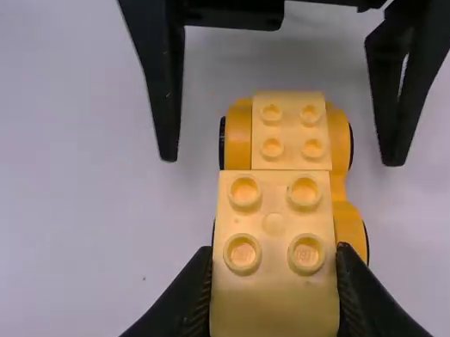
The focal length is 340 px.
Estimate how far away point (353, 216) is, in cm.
12.8
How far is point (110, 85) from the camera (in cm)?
19.3
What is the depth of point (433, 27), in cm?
12.9
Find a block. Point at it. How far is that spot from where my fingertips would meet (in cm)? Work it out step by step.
Where the fingertips would meet: pixel (273, 264), depth ≈ 9.5 cm
Block: pixel (274, 276), depth ≈ 8.3 cm
Ahead = object depth − fingertip depth = 8.3 − 9.5 = -1.2 cm
Right of the fingertips ≈ 0.0 cm
Down from the fingertips ≈ -0.1 cm
Total distance = √(ahead² + right² + down²) = √((-1.2)² + 0.0² + (-0.1)²) = 1.2 cm
